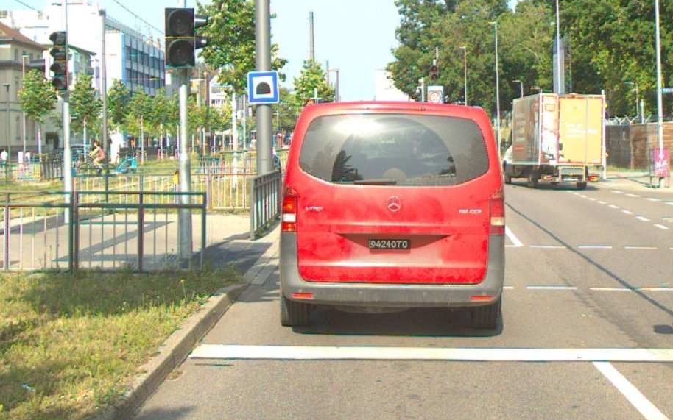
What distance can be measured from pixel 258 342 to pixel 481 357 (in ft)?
5.82

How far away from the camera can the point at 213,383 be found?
781 centimetres

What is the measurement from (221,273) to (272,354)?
174 inches

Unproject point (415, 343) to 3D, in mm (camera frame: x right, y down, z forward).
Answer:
(620, 990, 9321)

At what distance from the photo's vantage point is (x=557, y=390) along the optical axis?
296 inches

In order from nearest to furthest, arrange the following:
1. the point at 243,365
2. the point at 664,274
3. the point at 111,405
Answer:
1. the point at 111,405
2. the point at 243,365
3. the point at 664,274

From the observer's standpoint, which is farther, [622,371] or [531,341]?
[531,341]

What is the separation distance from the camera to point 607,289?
12861 mm

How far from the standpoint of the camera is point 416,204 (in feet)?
29.7

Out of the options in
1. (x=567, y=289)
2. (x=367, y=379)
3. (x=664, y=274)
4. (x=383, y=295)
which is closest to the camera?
(x=367, y=379)

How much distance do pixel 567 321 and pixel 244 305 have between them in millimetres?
3047

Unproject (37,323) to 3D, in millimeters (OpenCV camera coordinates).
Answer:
(-2359, 850, 9624)

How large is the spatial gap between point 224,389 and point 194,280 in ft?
15.6

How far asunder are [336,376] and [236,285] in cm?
465

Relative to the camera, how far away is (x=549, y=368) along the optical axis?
835 centimetres

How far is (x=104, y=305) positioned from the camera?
1064 cm

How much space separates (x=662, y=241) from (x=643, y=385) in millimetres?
11694

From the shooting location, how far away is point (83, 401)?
21.6ft

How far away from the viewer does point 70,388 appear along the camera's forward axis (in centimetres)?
699

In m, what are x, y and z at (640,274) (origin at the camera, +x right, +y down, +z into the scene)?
(3.66, 0.74, 14.23)

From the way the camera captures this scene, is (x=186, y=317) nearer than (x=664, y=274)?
Yes

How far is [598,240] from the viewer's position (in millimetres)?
18990

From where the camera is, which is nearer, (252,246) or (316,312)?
(316,312)
